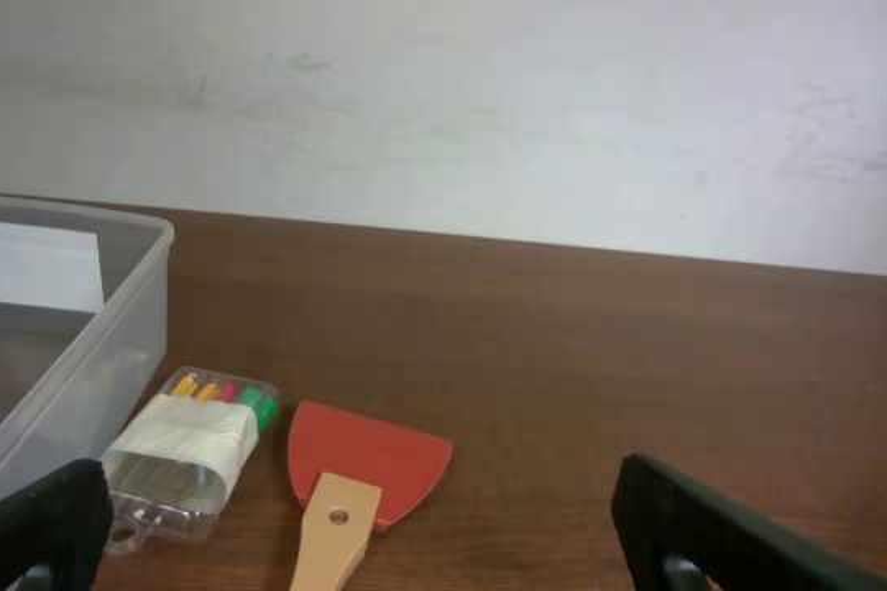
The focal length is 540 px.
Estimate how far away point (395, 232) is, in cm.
62.5
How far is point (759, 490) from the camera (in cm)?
33.7
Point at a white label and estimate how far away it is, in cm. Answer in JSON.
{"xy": [41, 260], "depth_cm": 36.5}
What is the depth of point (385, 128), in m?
0.582
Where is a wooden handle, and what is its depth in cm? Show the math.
Position in the image: (344, 499)
Edges: (303, 529), (364, 547)
Size in pixels = sqrt((364 - 303)^2 + (547 - 529)^2) = 64 px
True size ≈ 3.1 cm
Distance from the camera = focal length * true size / size in pixels = 540 * 3.1 / 64 = 26.2 cm
